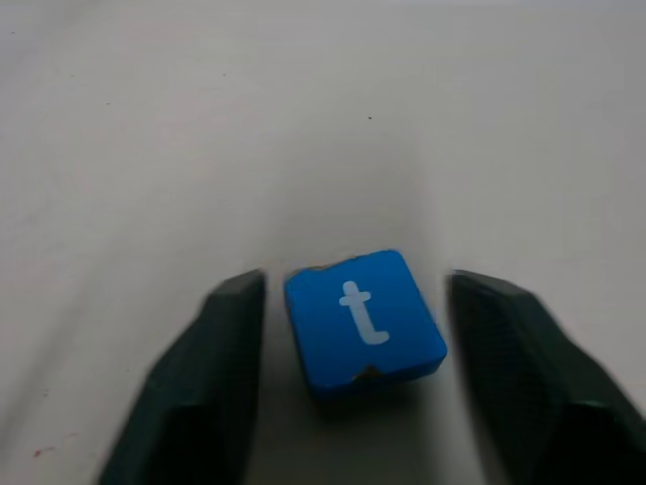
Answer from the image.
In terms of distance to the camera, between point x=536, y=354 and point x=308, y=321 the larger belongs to point x=308, y=321.
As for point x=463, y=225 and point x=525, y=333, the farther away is point x=463, y=225.
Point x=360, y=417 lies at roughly 8.4 cm from the camera.
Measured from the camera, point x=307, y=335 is 8.4 cm away.
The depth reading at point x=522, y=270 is 10.2 cm.
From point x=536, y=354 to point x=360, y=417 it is 3.8 cm.
